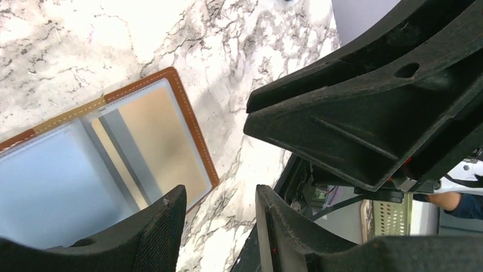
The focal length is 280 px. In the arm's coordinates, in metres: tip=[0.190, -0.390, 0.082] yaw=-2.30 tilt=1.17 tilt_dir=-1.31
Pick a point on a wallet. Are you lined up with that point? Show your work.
Wallet: pixel (73, 175)
Spot straight below the gripper: (151, 184)
Offset right in the picture ≈ -0.053 m
Offset up in the picture ≈ 0.009 m
Picture right, in the arm's axes = (cos(yaw), sin(yaw)) = (cos(-2.30), sin(-2.30)) = (-0.666, -0.746)
Picture up, in the arm's axes = (-sin(yaw), cos(yaw)) = (0.746, -0.666)
Move = offset right × picture right + offset up × picture up = -0.053 × (-0.666, -0.746) + 0.009 × (0.746, -0.666) = (0.042, 0.034) m
New position = tip + move = (0.190, -0.390) + (0.042, 0.034) = (0.232, -0.356) m
Distance to move = √(0.042² + 0.034²) = 0.054 m
Lined up (within 0.02 m)? 0.054 ≥ 0.02, so no
